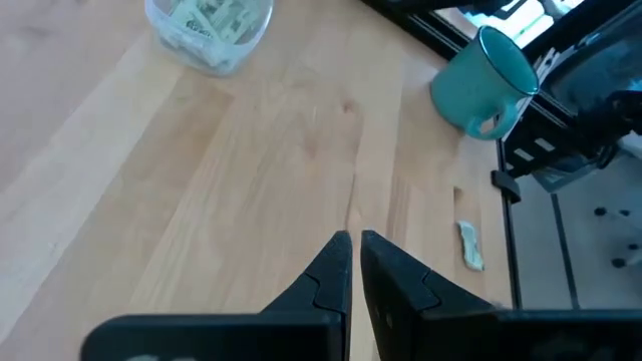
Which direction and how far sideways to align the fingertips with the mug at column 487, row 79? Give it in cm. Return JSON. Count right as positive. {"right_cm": 18.9}
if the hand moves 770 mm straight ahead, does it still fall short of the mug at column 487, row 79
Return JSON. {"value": false}
